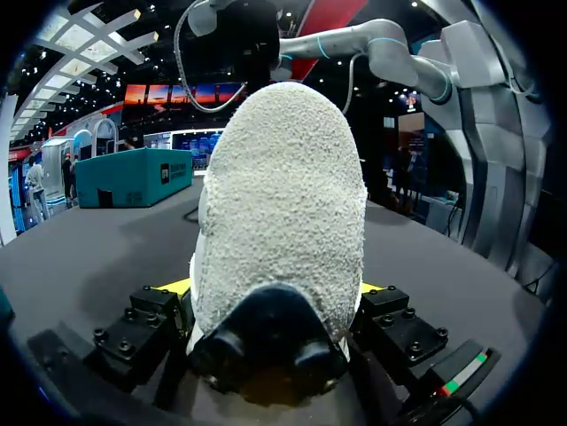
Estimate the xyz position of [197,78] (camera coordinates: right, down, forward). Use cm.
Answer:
(-229.2, -381.9, 399.0)

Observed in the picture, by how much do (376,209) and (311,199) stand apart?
0.437 m

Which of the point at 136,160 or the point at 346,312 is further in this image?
the point at 136,160

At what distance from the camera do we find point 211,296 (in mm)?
59

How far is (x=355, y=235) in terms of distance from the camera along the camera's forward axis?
0.209ft

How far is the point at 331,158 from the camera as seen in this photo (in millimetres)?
65

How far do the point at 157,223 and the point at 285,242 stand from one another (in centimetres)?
31.0

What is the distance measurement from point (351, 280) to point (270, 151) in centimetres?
5.5

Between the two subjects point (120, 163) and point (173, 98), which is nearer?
point (120, 163)

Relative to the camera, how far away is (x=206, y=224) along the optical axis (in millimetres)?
64

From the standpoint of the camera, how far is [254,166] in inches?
2.51

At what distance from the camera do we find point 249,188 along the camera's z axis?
2.46 inches

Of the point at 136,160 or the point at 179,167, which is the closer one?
the point at 136,160

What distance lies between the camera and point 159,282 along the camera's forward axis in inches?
5.45

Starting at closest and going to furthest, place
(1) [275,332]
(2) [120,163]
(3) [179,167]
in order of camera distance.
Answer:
1. (1) [275,332]
2. (2) [120,163]
3. (3) [179,167]

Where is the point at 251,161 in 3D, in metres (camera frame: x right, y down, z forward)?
(-0.009, -0.018, 0.064)

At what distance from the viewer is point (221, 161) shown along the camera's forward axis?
0.066 meters

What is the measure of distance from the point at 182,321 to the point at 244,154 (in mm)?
79

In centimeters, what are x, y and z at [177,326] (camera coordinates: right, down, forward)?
(-4.5, 5.1, 6.4)

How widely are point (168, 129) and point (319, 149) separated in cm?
578.9

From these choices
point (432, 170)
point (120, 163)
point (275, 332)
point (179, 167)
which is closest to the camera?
point (275, 332)

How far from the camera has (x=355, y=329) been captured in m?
0.070

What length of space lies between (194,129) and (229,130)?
5611 mm
